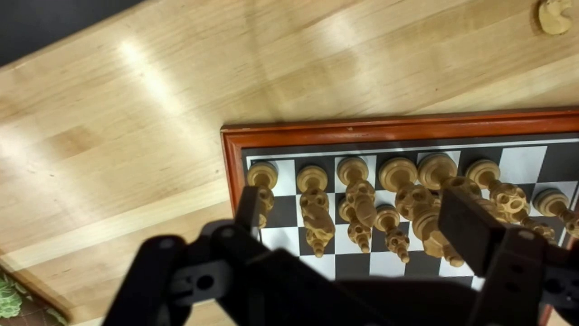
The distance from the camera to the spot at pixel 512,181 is 33.0 centimeters.
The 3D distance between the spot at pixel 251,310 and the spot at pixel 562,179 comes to 36.5 centimeters.
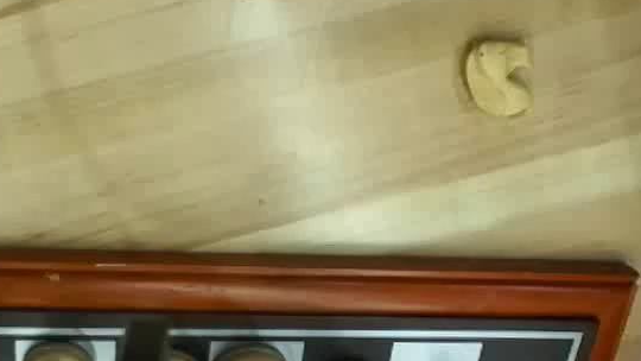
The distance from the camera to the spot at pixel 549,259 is 40.2 centimeters.
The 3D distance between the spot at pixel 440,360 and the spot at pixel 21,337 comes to 17.9 centimeters.
